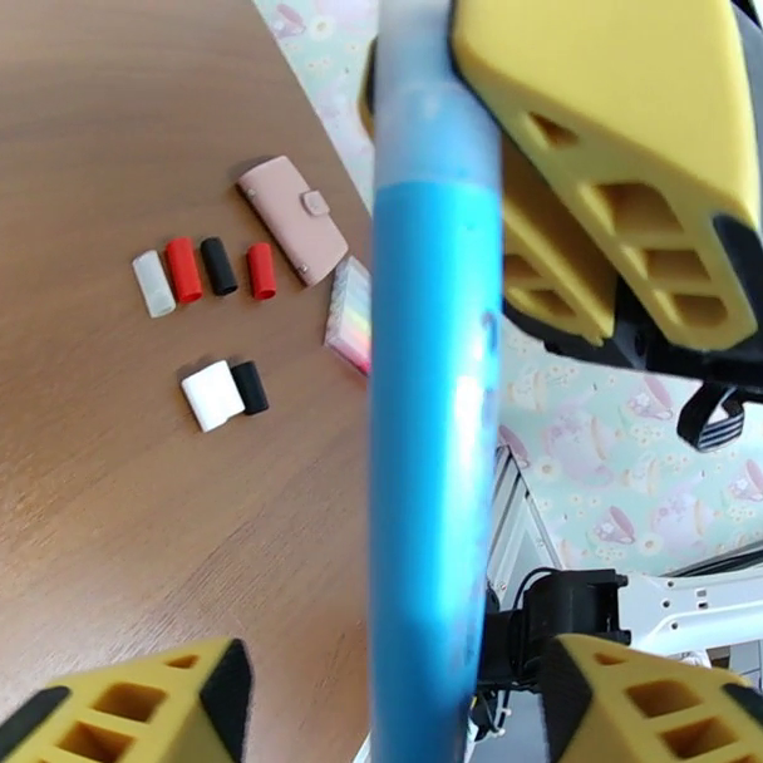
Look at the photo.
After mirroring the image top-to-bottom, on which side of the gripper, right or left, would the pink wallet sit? left
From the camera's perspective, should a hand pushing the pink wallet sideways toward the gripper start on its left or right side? left
